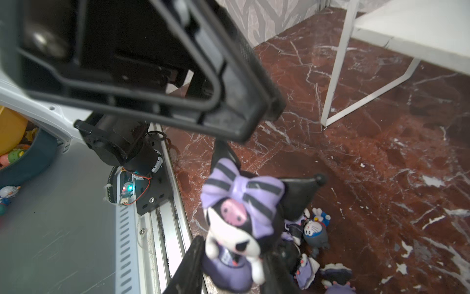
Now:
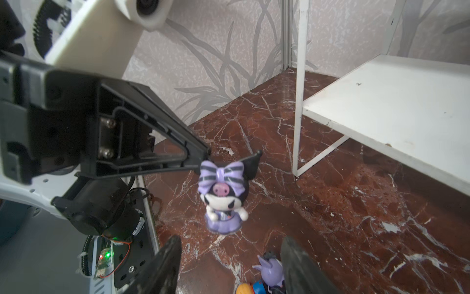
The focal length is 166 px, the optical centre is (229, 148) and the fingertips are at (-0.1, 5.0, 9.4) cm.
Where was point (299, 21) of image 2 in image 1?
out of view
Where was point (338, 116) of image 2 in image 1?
[404, 33]
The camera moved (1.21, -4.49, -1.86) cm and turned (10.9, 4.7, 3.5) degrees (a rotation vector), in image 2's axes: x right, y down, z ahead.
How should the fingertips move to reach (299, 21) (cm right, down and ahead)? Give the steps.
Same point in image 1: out of view, so can't triangulate
Depth by eye ~ 18.4 cm
Right of the camera ~ 7.9 cm
Down from the camera ~ -13.2 cm
From the fingertips = (right, down, depth) - fingertips = (7.9, -13.2, 18.4) - (-0.1, 5.0, 9.4) = (8.0, -18.2, 9.0) cm
Between the fingers? no
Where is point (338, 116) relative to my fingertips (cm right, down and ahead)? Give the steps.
Same point in image 1: (404, 33)
Lens distortion: small
With the camera's turn undone = (404, 33) rotated by (-10.9, -4.7, -3.5) degrees = (357, 73)
Shift in y = 73 - 116 = -43 px
Pixels from centre = 73 - 148 = -75 px
Depth = (focal length * move down - pixels from centre * move ahead) / shift = (166 * (-4.49) - (-75) * (-1.86)) / (-43) = (-745.34 - 139.5) / (-43) = -884.84 / (-43) = 20.6 cm
Right of the camera ~ 13.7 cm
Down from the camera ~ -3.7 cm
From the fingertips = (right, down, depth) - fingertips = (13.7, -3.7, 20.6) - (-0.1, 5.0, 9.4) = (13.8, -8.7, 11.2) cm
Between the fingers? no
